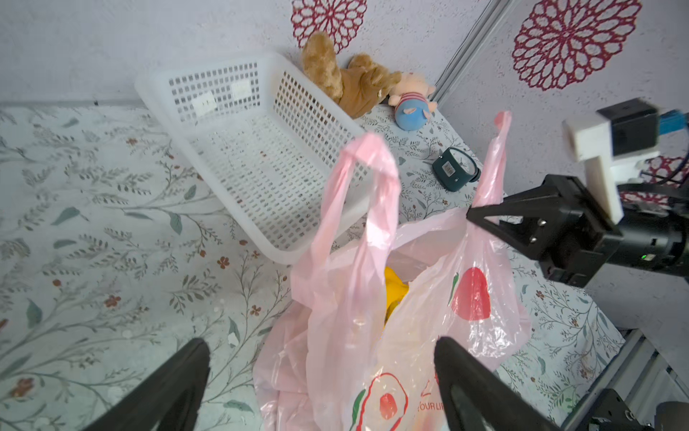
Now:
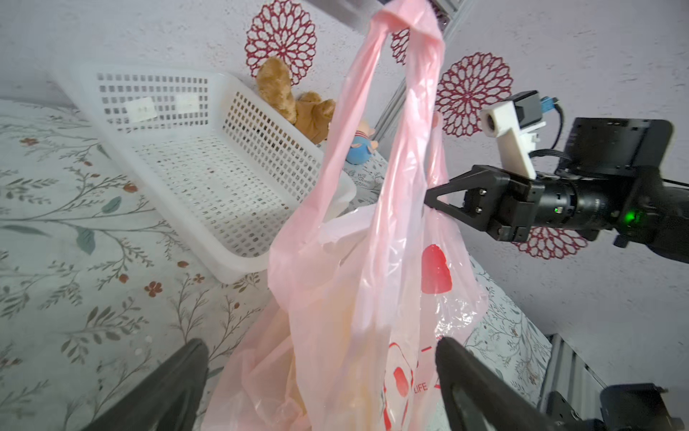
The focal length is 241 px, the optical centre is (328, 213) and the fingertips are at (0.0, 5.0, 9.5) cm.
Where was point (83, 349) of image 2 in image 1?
[182, 304]
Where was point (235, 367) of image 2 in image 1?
[280, 331]
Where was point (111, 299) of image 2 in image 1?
[196, 269]
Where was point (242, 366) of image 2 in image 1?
[285, 332]
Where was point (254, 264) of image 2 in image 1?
[292, 257]
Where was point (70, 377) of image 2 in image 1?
[177, 322]
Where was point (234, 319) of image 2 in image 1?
[282, 289]
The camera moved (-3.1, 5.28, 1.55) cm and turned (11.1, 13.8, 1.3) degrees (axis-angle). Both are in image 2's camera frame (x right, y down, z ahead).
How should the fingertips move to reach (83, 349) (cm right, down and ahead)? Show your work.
Match in image 1: (182, 304)
Lens distortion: small
Without the rotation = (182, 304) rotated by (-11.1, -13.8, -1.3) degrees = (64, 397)
Parallax in y = 397 - 349 = 48 px
Pixels from centre = 397 - 213 = 184 px
Depth = (focal length * move down - pixels from centre * move ahead) / parallax = (241 * 5.28 - 184 * 1.55) / 48 = (1272.48 - 285.2) / 48 = 987.28 / 48 = 20.6 cm
Right of the camera ≈ -20.9 cm
Down from the camera ≈ 11.0 cm
Offset = (right, down, depth) - fingertips = (-20.9, 11.0, 20.6) - (0.0, 5.0, 9.5) = (-20.9, 6.0, 11.1) cm
Between the fingers? no
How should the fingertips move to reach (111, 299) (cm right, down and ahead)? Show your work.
Match in image 1: (196, 269)
Lens distortion: small
Without the rotation = (196, 269) rotated by (-11.1, -13.8, -1.3) degrees = (94, 343)
Parallax in y = 343 - 299 = 44 px
Pixels from centre = 343 - 213 = 130 px
Depth = (focal length * move down - pixels from centre * move ahead) / parallax = (241 * 5.28 - 130 * 1.55) / 44 = (1272.48 - 201.5) / 44 = 1070.98 / 44 = 24.3 cm
Right of the camera ≈ -21.8 cm
Down from the camera ≈ 8.2 cm
Offset = (right, down, depth) - fingertips = (-21.8, 8.2, 24.3) - (0.0, 5.0, 9.5) = (-21.8, 3.2, 14.8) cm
Between the fingers? no
